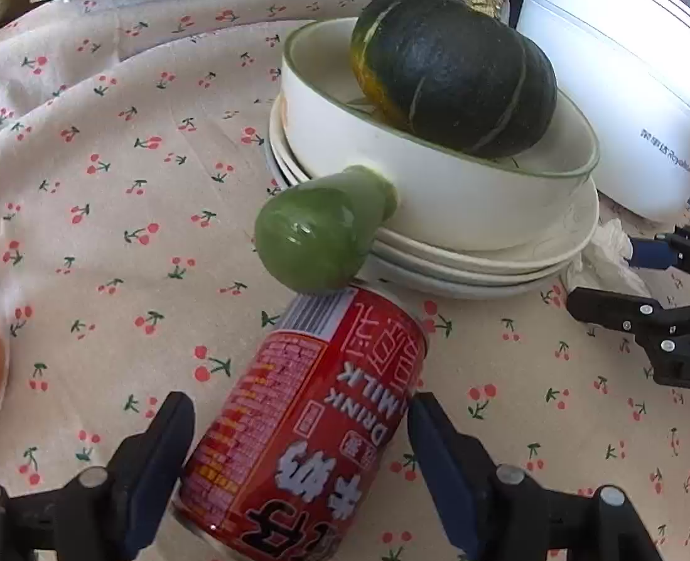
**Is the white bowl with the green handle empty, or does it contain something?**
The bowl contains a dark green squash.

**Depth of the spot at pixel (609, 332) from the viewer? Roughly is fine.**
7 inches

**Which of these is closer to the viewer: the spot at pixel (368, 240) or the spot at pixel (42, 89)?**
the spot at pixel (368, 240)

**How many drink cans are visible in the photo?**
There is one drink can visible.

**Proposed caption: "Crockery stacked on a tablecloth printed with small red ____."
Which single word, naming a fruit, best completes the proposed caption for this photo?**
Cherries

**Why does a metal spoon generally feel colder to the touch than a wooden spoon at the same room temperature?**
Metal conducts heat away from the skin more quickly than wood does.

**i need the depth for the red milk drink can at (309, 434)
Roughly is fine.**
3 inches

